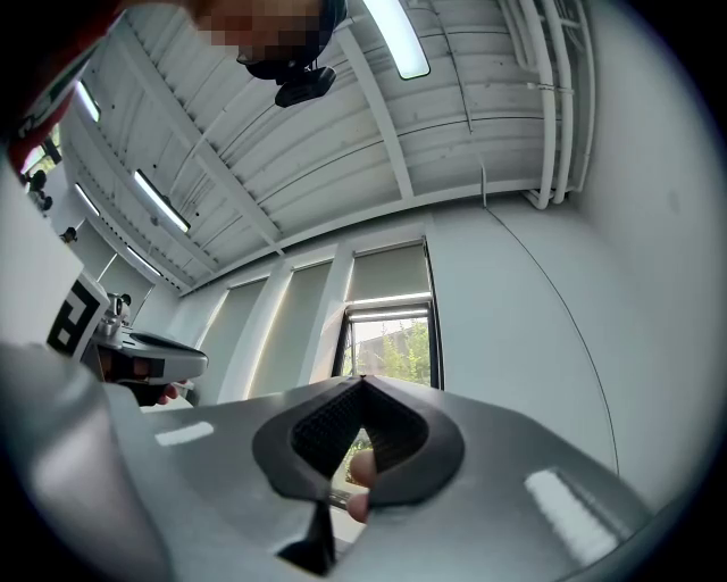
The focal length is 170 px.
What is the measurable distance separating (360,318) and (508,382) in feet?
3.671

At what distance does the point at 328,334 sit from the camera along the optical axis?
121.9 centimetres

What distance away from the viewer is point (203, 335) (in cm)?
230.4

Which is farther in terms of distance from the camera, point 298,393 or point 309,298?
point 309,298

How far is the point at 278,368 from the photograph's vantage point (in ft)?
4.503

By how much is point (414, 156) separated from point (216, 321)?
3.601 metres

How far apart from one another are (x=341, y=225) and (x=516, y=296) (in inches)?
62.24

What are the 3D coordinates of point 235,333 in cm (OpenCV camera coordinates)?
(-168.9, 56.6, 197.7)

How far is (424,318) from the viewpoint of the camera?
1.335 metres

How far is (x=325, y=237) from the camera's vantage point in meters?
1.939

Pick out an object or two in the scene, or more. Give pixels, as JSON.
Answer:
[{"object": "window", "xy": [392, 348]}]

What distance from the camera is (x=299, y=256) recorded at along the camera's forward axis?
197.9cm

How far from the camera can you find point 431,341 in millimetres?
1076

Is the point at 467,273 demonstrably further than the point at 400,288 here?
No

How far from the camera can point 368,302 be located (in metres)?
1.439

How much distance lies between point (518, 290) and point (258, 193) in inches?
100.08

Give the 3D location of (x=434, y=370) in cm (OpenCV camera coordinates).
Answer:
(44.2, 48.1, 95.8)

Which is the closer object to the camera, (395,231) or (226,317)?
(395,231)
